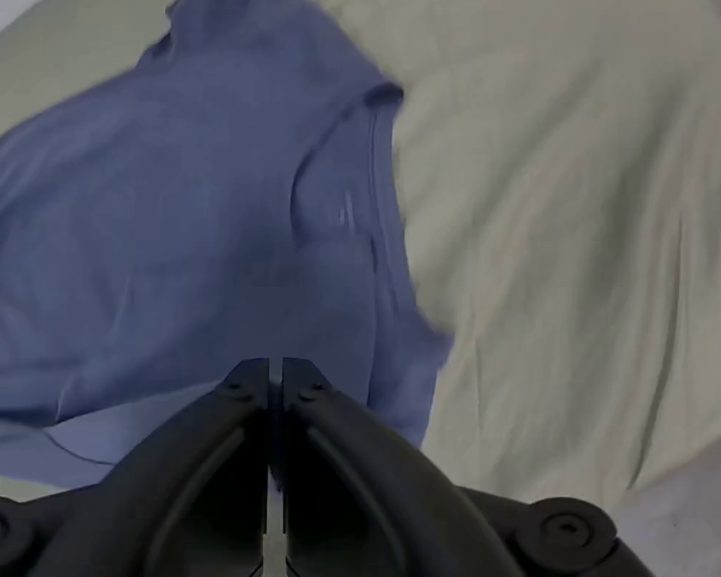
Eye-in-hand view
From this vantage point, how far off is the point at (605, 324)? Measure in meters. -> 0.205
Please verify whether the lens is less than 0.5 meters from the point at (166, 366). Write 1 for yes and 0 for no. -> 1
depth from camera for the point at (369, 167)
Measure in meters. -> 0.260
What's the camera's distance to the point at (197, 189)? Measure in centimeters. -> 28.5
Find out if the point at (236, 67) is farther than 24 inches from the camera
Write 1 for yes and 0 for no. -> 0
